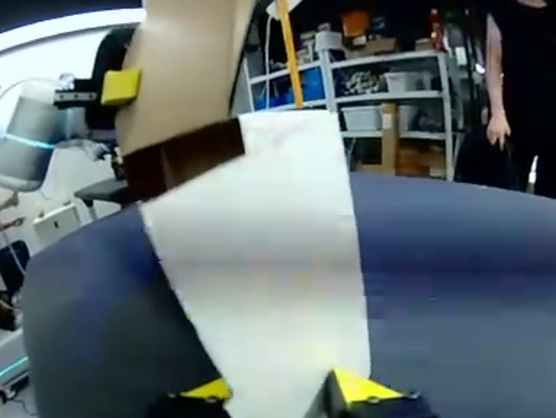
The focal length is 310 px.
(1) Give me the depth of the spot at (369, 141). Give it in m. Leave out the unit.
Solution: 2.98
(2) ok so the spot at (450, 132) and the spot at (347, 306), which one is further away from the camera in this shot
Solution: spot at (450, 132)
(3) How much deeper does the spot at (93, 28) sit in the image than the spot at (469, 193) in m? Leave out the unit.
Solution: 2.00
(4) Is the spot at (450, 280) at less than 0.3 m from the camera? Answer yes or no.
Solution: yes
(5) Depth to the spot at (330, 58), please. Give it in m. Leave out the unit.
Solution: 2.76
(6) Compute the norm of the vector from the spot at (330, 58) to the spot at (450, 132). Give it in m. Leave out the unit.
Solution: 1.37
